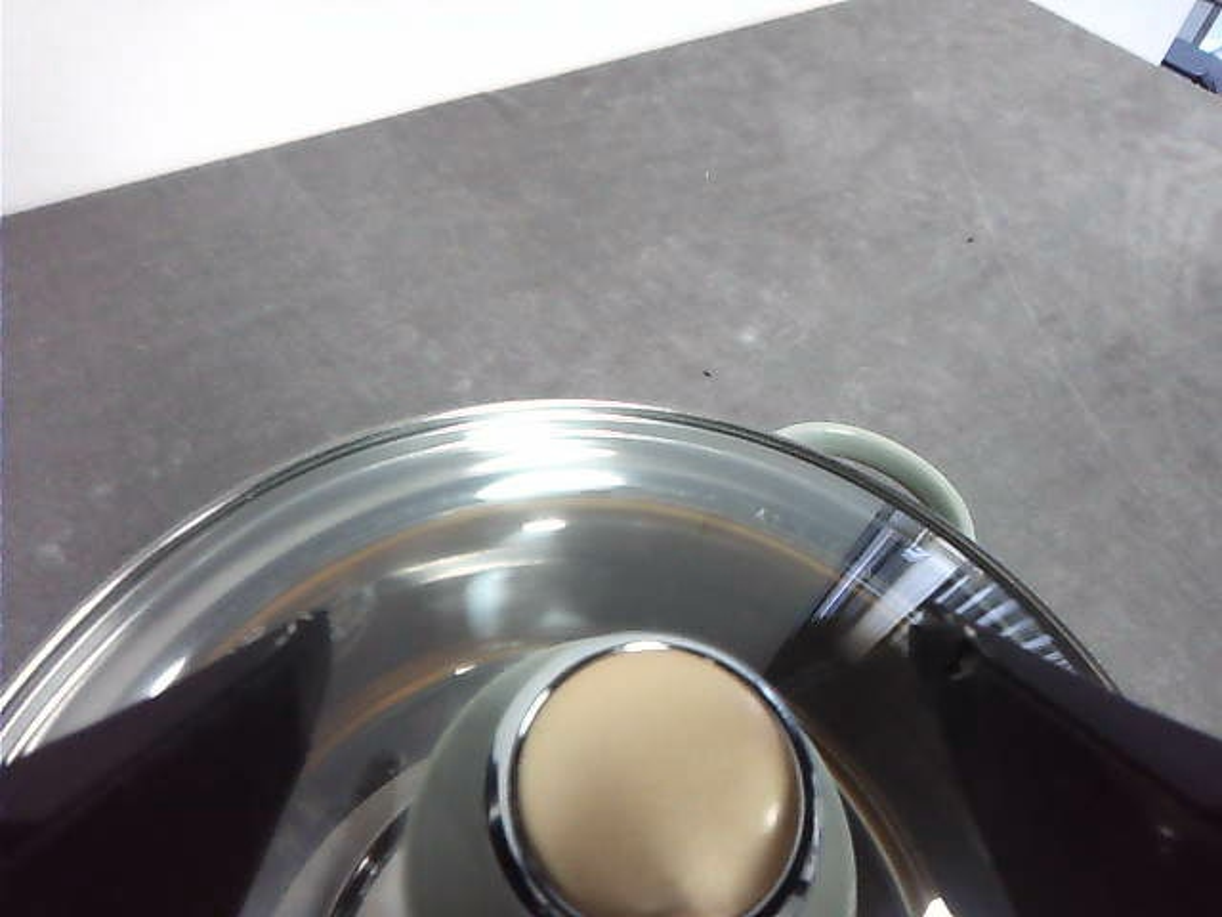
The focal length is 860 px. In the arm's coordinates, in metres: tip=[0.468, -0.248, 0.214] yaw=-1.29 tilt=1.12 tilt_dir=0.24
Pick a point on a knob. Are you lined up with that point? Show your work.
Knob: at (659, 788)
Going straight down, the gripper lands at: (624, 634)
Offset right in the image ≈ 0.005 m
Offset up in the image ≈ -0.023 m
Image right, in the arm's axes = (cos(yaw), sin(yaw)) = (cos(-1.29), sin(-1.29)) = (0.277, -0.961)
Image up, in the arm's axes = (-sin(yaw), cos(yaw)) = (0.961, 0.277)
Move = offset right × image right + offset up × image up = 0.005 × (0.277, -0.961) + (-0.023) × (0.961, 0.277) = (-0.021, -0.011) m
Target = tip + move = (0.468, -0.248) + (-0.021, -0.011) = (0.447, -0.259) m
Length of the move = √((-0.021)² + (-0.011)²) = 0.024 m
Lined up (within 0.02 m)? 0.024 ≥ 0.02, so no
